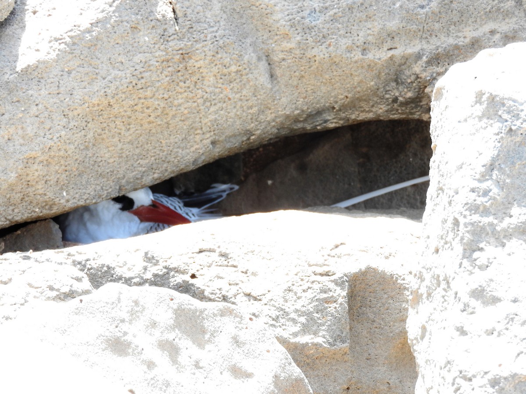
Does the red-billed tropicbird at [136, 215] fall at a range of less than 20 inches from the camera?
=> No
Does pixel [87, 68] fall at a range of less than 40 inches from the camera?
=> Yes
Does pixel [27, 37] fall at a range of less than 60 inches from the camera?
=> Yes
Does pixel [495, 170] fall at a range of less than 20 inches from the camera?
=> No
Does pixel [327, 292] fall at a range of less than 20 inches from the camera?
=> No
